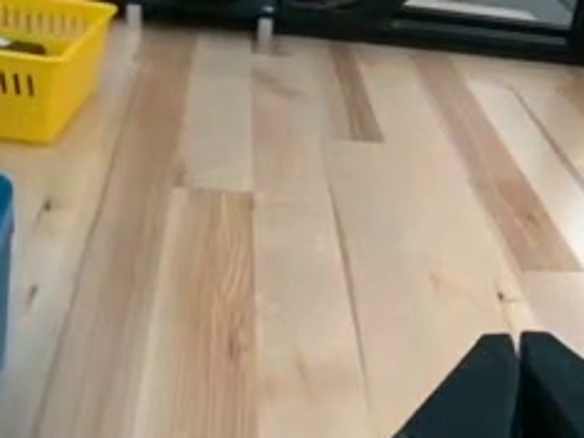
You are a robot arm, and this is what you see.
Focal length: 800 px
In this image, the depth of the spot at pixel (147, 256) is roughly 0.427 m.
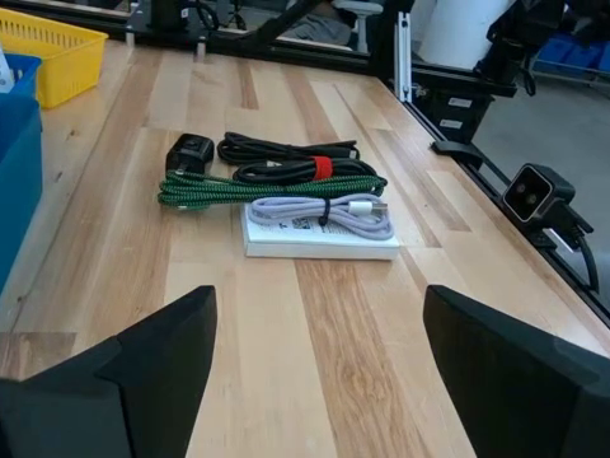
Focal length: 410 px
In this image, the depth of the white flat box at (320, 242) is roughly 0.324 m.
